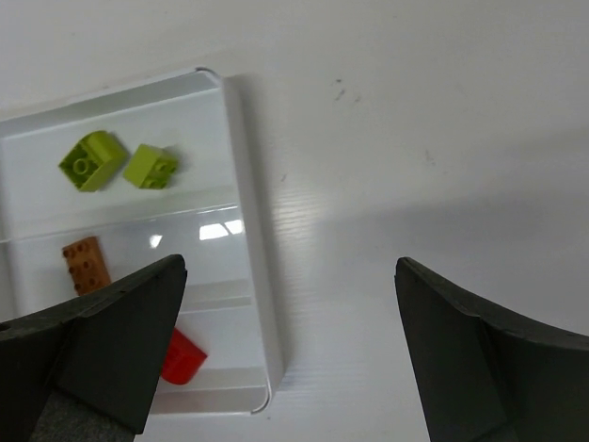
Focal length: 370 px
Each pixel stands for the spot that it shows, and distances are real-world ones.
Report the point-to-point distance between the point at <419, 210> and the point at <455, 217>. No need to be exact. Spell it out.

Three centimetres.

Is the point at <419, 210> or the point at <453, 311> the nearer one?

The point at <453, 311>.

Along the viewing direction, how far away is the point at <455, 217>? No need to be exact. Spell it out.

Twenty-eight centimetres.

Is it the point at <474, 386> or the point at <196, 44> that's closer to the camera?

The point at <474, 386>.

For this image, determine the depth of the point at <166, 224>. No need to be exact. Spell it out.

Thirty-three centimetres.

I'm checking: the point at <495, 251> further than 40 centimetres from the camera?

No.

